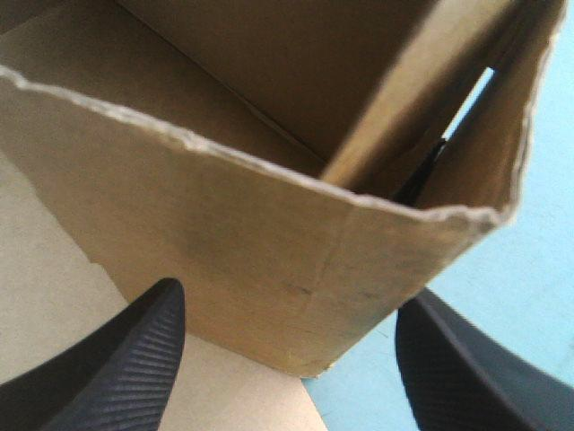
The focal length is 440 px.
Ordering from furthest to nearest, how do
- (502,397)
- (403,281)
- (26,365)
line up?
(26,365) → (403,281) → (502,397)

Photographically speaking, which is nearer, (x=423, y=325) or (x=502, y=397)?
(x=502, y=397)

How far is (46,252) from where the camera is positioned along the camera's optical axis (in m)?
0.237

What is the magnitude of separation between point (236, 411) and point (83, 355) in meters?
0.157

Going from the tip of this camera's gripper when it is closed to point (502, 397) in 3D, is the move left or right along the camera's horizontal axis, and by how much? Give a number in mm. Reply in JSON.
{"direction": "right", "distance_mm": 32}

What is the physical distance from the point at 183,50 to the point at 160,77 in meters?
0.024

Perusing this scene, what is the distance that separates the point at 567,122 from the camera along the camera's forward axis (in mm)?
328

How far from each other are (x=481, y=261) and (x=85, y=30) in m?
0.299

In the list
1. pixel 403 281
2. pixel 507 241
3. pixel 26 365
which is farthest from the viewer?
pixel 507 241

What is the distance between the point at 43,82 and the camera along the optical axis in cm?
28.4

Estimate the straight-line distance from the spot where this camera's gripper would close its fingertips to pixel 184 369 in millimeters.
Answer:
125

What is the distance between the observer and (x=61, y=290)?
23.0 cm

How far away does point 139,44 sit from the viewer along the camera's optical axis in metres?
0.306

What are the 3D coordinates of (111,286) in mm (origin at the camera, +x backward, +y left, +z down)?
(-234, 91, 48)

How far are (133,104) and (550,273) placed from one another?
0.919 feet

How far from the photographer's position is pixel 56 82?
286 mm

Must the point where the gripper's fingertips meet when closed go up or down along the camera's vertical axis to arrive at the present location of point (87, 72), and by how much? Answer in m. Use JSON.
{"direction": "up", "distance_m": 0.112}

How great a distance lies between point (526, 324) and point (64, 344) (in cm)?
25.0

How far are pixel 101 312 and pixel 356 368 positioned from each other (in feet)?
0.441

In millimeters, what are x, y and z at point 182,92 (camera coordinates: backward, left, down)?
(-294, 68, -67)

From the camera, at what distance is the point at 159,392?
102mm

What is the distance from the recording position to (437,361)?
9.4 cm

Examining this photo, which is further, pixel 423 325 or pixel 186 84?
pixel 186 84

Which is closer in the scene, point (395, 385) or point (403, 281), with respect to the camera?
point (403, 281)

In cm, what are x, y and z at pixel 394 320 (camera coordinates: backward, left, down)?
(-24.8, -6.0, 7.0)

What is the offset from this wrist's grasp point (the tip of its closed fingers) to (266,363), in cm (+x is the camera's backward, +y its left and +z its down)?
(-8.9, 1.0, 4.8)

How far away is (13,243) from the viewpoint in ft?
0.778
